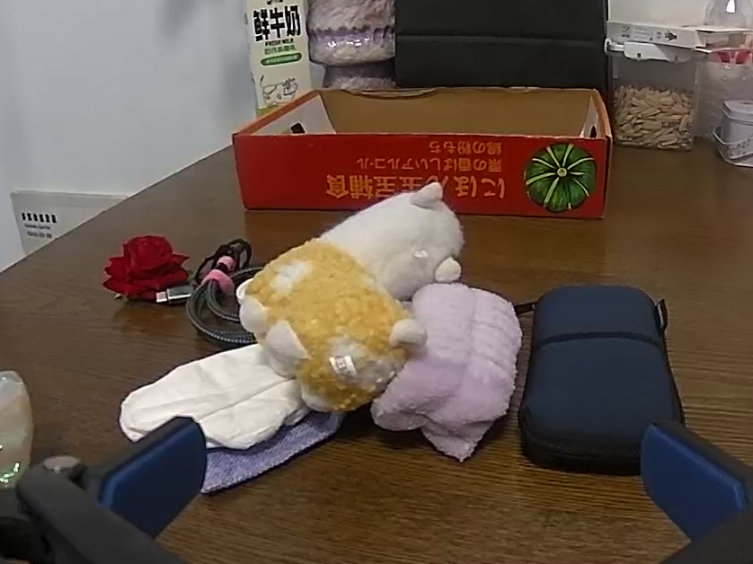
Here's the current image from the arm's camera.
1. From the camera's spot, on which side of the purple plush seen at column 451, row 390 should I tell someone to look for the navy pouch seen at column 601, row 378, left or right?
Right.
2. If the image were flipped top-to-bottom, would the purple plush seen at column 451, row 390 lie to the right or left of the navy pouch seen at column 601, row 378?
Left.
